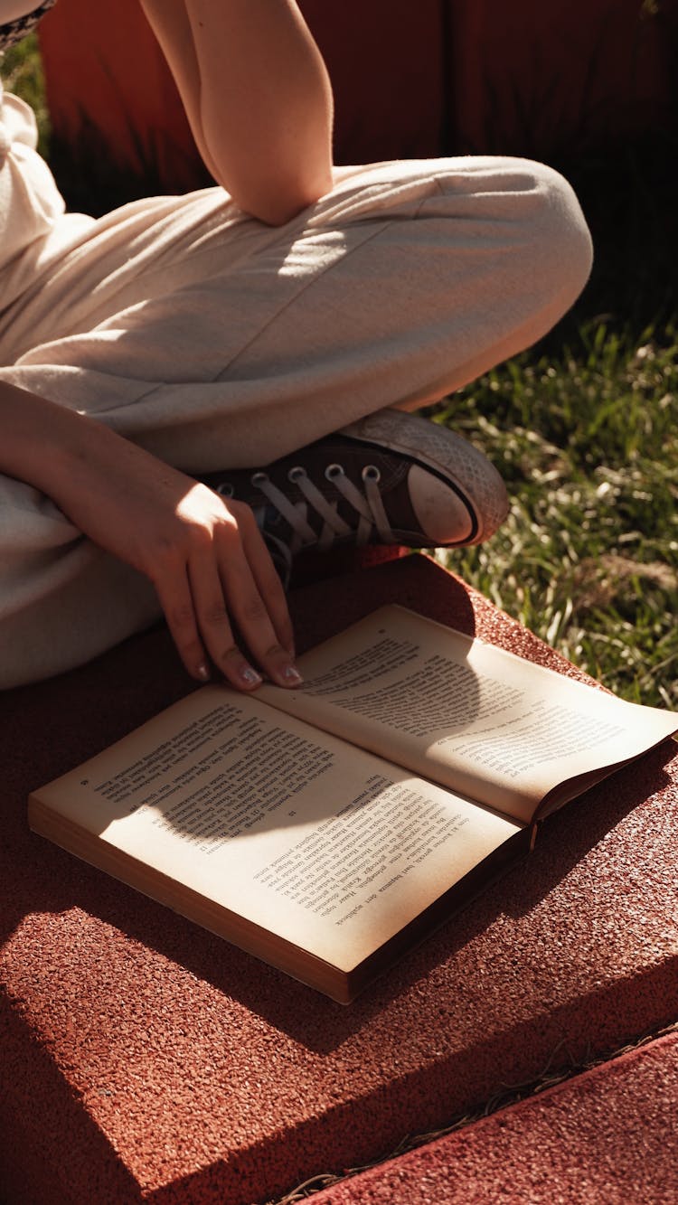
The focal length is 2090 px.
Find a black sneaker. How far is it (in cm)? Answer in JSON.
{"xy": [374, 489], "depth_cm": 111.0}
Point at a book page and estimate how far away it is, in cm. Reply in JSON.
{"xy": [274, 824], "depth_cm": 92.1}
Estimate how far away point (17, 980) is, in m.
0.90
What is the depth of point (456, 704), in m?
1.00
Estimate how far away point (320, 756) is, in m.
0.96
